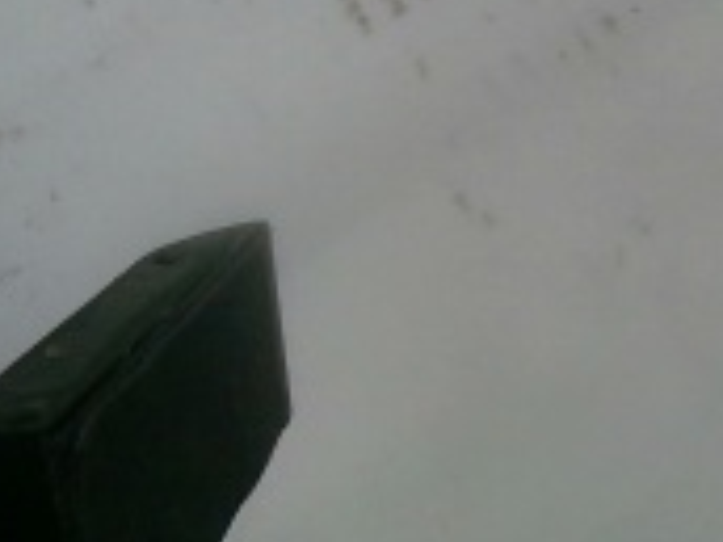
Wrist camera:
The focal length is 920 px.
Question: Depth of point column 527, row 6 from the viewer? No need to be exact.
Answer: Approx. 288 mm

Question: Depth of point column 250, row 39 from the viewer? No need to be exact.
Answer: Approx. 295 mm

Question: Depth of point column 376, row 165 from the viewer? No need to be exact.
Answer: Approx. 296 mm

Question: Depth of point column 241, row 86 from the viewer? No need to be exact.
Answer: Approx. 297 mm

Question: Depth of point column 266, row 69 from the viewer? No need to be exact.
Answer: Approx. 296 mm

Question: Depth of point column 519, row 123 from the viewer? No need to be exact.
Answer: Approx. 292 mm

